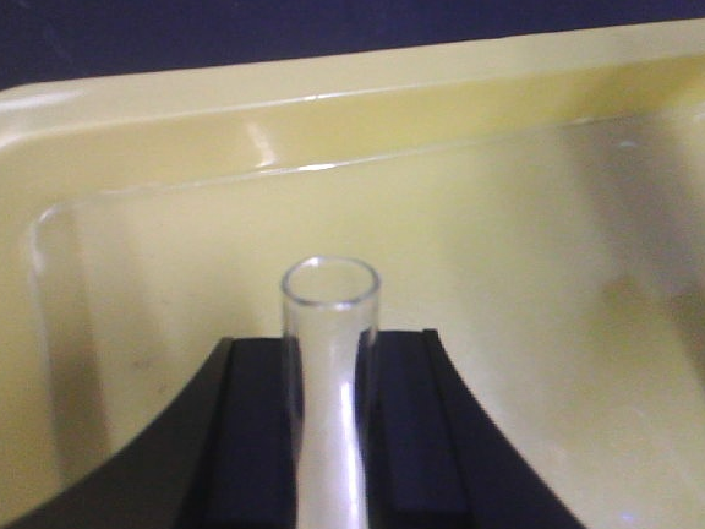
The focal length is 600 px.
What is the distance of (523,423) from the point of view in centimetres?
21.1

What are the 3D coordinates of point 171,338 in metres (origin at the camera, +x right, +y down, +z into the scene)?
(-0.055, 0.023, 0.184)

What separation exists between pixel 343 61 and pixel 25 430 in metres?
0.14

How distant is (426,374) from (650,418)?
16.3cm

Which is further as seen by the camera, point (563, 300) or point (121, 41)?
point (563, 300)

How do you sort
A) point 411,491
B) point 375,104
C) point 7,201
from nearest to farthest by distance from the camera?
point 411,491 < point 7,201 < point 375,104

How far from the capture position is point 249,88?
171mm

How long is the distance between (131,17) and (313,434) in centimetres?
16.3

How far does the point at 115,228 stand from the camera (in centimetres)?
18.4

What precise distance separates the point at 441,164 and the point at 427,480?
0.16 m

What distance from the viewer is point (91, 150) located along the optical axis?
166 millimetres

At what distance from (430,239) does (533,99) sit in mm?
63

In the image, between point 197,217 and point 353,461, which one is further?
point 197,217

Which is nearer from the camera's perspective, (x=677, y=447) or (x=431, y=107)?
(x=431, y=107)

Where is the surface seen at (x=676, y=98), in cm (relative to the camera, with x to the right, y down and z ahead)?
(13.3, -6.9, 25.3)

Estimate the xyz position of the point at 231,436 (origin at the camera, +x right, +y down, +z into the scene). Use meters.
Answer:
(-0.016, 0.023, 0.083)

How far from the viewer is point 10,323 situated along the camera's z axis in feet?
0.51

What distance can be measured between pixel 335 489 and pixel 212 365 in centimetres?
7.2

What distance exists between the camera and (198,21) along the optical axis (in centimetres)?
20.6

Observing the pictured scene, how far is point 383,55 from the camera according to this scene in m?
0.19

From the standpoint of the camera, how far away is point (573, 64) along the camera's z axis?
0.21m

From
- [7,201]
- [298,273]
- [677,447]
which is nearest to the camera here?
[298,273]

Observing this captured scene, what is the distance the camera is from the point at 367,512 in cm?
9.5
